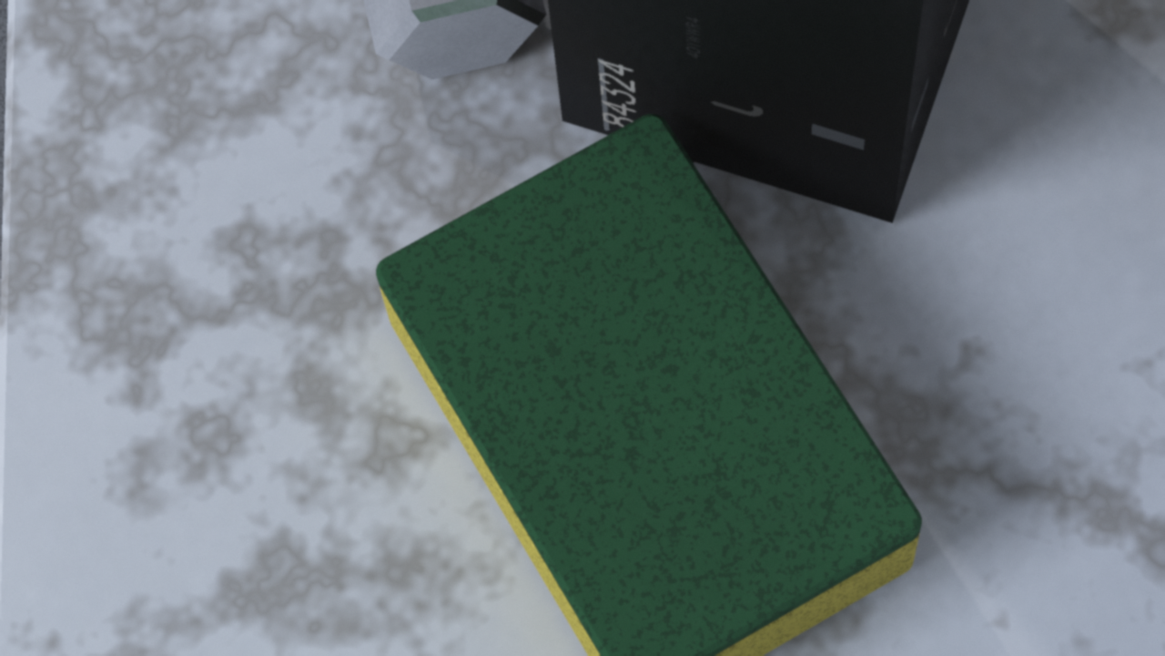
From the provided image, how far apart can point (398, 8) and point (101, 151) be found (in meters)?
0.072

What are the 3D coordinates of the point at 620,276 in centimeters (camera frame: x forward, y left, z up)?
(59.4, -0.7, 1.0)

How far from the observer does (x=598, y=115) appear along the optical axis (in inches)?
24.68

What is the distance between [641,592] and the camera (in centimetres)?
57.2

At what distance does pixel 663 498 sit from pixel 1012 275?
9.5 cm

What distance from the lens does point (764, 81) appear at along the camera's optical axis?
0.583 m

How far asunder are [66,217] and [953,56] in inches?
7.39

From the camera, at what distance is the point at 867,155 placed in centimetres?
59.8

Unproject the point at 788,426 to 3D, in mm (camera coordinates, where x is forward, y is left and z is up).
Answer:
(582, -39, -19)

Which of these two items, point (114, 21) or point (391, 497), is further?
point (114, 21)

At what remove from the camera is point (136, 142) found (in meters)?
0.640

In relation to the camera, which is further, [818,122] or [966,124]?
[966,124]

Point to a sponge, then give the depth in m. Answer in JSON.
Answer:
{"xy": [648, 407], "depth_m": 0.584}

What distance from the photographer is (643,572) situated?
0.573 meters

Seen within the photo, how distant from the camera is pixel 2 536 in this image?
0.611 meters

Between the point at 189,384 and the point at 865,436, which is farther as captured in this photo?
the point at 189,384

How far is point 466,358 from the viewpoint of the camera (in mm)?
589

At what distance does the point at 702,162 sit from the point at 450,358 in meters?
0.076
